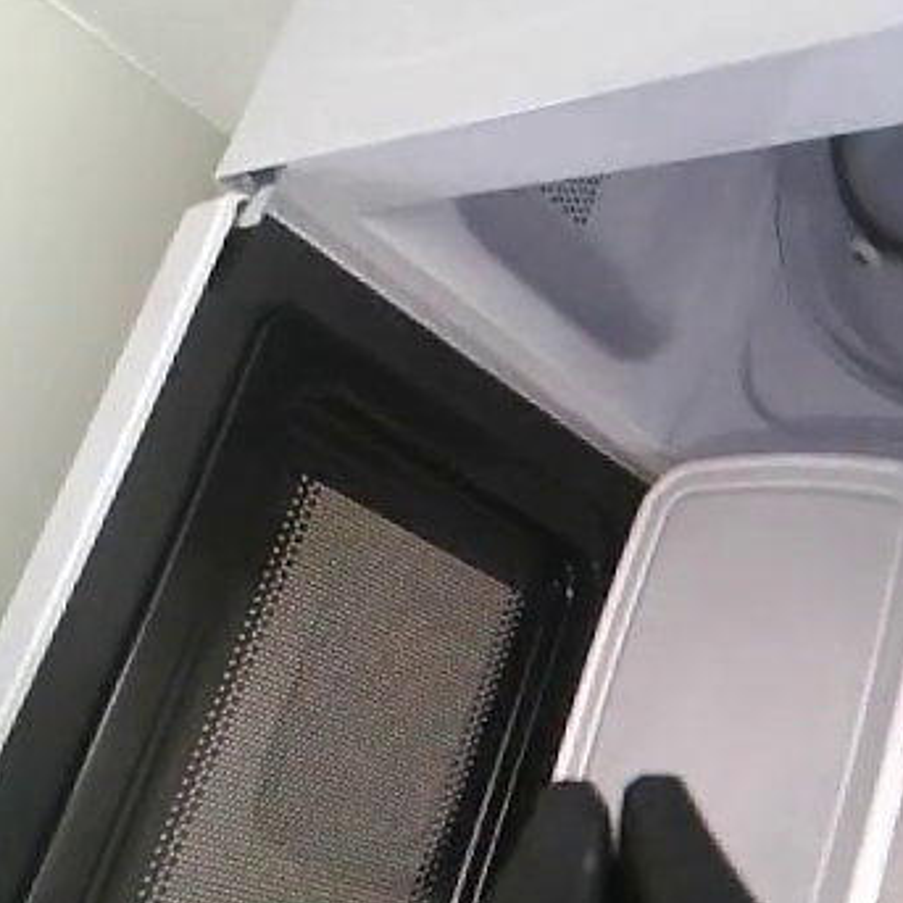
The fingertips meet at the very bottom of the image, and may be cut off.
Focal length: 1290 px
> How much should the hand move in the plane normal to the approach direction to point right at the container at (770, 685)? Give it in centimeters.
Aligning the claw with the container at (770, 685) in the gripper frame takes 5.5 cm right and 13.3 cm down.
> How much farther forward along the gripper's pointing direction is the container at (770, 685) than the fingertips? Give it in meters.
The forward distance from the fingertips along the tool axis to the container at (770, 685) is 0.292 m.
